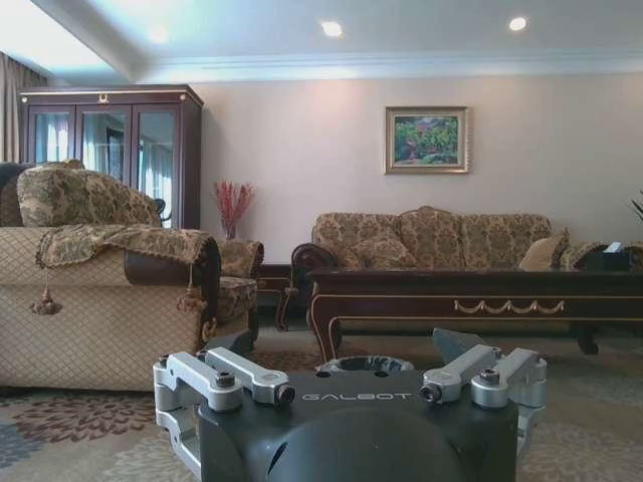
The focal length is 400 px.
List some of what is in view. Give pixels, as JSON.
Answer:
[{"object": "small round black trash bin", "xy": [366, 364]}]

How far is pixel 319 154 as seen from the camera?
12.573ft

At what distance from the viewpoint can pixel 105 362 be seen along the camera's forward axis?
1507 millimetres

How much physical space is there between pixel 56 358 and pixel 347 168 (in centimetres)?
287.5

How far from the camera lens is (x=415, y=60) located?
3.80 m

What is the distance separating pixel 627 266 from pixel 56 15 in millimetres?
3992

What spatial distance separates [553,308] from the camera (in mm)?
1654

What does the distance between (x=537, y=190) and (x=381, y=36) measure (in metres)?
2.02

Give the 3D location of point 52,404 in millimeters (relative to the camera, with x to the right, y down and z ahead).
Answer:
(-1030, 598, 1485)

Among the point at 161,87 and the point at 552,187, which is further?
the point at 552,187

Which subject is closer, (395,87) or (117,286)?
(117,286)

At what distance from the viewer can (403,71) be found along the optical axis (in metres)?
3.82

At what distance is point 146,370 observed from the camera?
1.46 m

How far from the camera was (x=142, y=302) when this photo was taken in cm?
154.7

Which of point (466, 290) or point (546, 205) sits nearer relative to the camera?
point (466, 290)

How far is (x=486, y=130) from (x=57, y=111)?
3.97m

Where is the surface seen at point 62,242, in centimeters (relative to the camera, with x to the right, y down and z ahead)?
(-93.9, -1.5, 140.8)

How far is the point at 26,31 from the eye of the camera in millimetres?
3067
